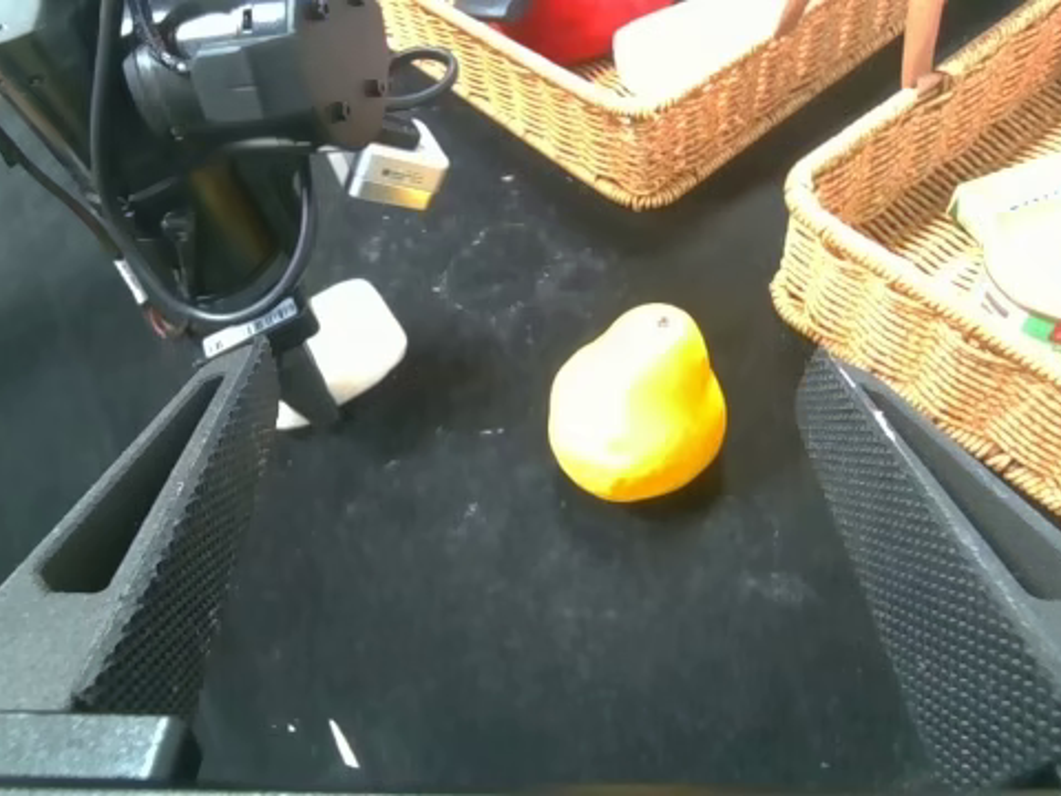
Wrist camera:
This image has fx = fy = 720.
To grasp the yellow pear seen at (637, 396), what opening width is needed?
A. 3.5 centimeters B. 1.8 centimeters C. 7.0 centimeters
C
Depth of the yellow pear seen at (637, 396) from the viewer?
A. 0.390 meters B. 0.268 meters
B
